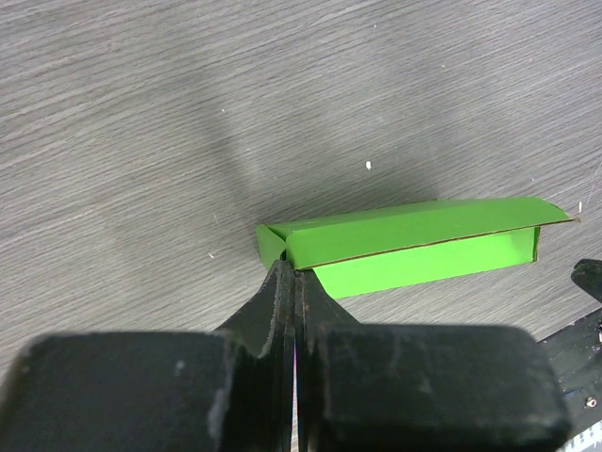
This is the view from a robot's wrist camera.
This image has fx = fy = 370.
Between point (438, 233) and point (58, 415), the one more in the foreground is point (58, 415).
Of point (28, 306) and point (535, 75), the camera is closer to point (28, 306).
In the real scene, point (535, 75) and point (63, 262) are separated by 328 millimetres, point to point.
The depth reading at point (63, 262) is 202 millimetres.
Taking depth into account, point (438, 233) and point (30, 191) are 204 millimetres apart.
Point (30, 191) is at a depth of 193 millimetres.
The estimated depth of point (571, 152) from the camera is 277 millimetres.
